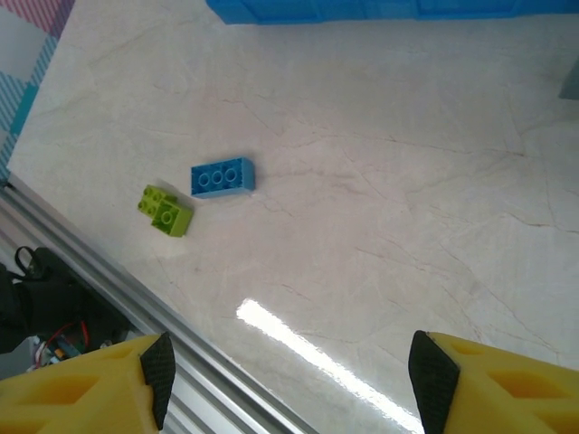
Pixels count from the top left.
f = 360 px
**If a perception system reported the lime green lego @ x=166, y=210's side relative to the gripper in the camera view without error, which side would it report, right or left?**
left

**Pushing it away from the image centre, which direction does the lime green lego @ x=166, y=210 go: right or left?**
left

